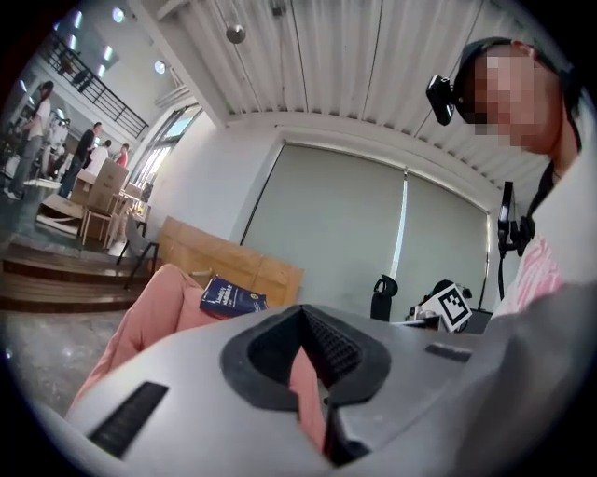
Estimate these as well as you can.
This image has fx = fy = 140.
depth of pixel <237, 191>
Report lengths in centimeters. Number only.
148.7

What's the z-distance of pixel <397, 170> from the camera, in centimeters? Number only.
149.1

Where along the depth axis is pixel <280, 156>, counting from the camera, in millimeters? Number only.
1755

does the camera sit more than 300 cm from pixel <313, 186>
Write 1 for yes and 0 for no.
0

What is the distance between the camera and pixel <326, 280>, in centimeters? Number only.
134.8

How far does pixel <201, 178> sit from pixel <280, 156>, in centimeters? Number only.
114.4

